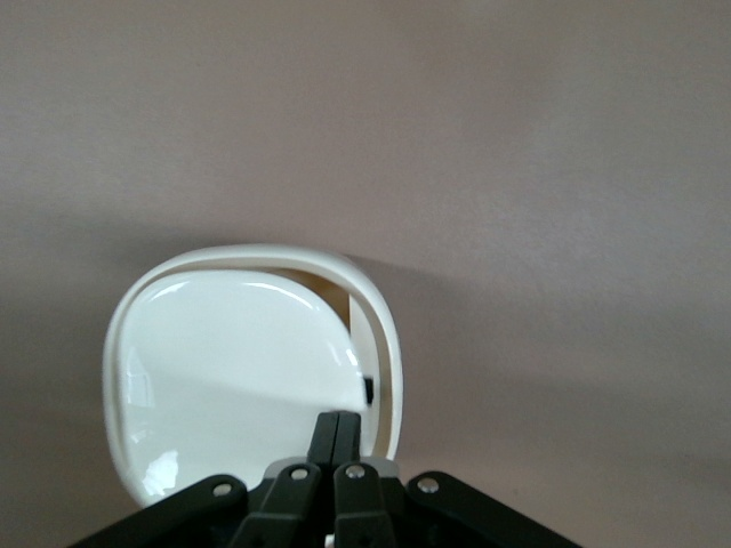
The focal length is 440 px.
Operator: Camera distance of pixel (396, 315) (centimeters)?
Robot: 31.8 cm
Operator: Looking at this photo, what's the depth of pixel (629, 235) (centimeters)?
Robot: 31.2 cm
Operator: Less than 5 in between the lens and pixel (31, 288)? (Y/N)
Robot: N
